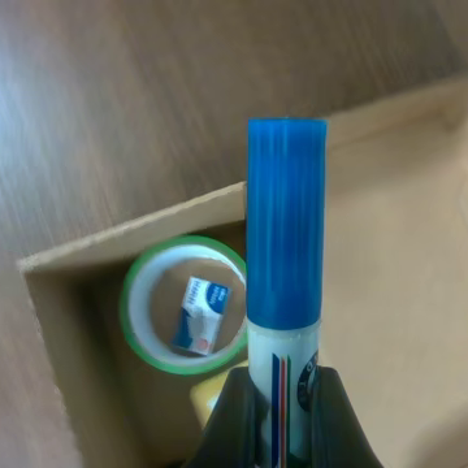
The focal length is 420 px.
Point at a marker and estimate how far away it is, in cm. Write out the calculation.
Location: (285, 177)
Edge pixels: (247, 292), (320, 294)
Apparent size = sqrt((320 - 247)**2 + (294 - 292)**2) = 73 px
Actual size ~ 1.4 cm
Distance from the camera = focal length * actual size / apparent size = 420 * 1.4 / 73 = 8.1 cm
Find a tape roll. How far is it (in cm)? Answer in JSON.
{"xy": [190, 247], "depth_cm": 28.7}
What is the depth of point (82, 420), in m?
0.223
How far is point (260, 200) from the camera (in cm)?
7.8
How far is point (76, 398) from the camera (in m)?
0.226
